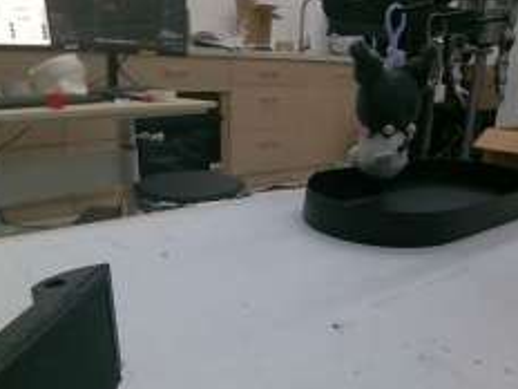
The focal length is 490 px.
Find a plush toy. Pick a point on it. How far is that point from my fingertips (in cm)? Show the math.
Where the fingertips would meet: at (322, 296), depth ≈ 11.4 cm
Plush toy: at (391, 86), depth ≈ 45.8 cm
Ahead = object depth - fingertip depth = 45.8 - 11.4 = 34.4 cm
Right of the fingertips ≈ 9.5 cm
Down from the fingertips ≈ -17.6 cm
Total distance = √(ahead² + right² + down²) = √(34.4² + 9.5² + (-17.6)²) = 39.8 cm
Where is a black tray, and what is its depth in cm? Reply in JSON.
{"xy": [356, 213], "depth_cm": 39.0}
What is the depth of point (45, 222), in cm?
231.0
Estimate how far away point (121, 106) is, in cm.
148.1
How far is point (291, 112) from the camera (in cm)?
312.6
